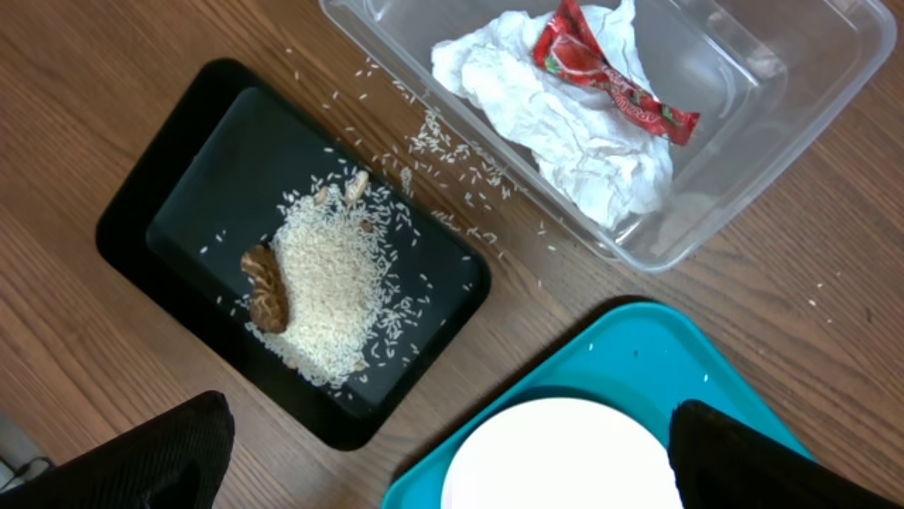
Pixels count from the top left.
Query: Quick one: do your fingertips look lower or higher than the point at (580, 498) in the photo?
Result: higher
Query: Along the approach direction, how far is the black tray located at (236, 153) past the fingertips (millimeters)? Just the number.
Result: 301
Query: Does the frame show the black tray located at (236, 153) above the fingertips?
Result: yes
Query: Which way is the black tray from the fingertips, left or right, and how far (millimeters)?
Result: left by 178
